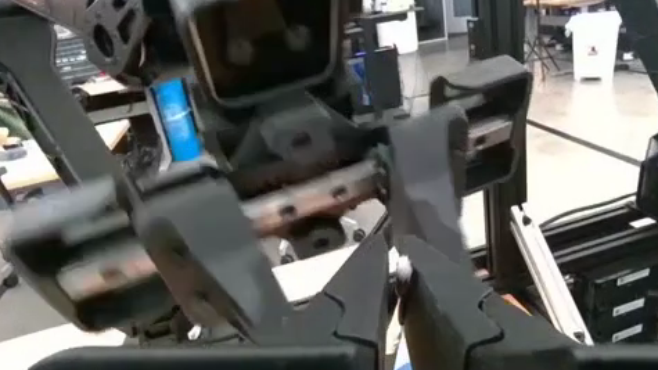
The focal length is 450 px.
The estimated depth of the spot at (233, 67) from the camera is 14.6 centimetres.
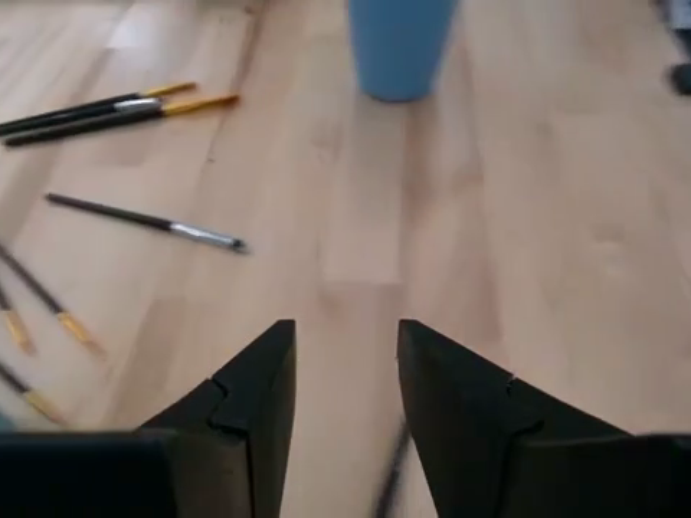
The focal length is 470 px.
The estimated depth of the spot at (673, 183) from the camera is 29.0 centimetres.
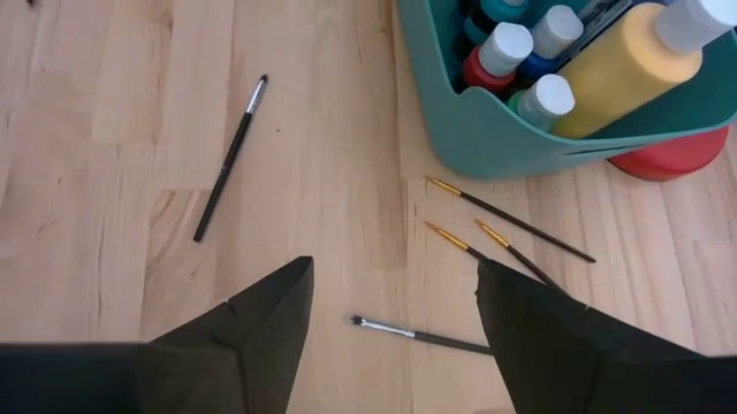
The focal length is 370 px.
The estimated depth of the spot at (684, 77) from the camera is 19.8 centimetres.
